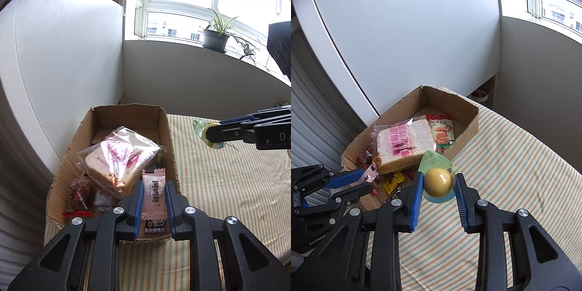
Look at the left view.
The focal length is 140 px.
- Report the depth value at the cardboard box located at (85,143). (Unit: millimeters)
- It's 309 millimeters away.
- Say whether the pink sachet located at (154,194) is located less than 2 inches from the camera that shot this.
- nope
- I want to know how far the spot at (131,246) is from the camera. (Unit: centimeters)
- Depth: 17.7 centimeters.
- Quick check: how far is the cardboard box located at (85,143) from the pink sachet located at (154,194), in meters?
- 0.253 meters or so.
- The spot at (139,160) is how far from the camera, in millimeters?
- Maybe 225 millimeters.
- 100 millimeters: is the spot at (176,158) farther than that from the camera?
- yep
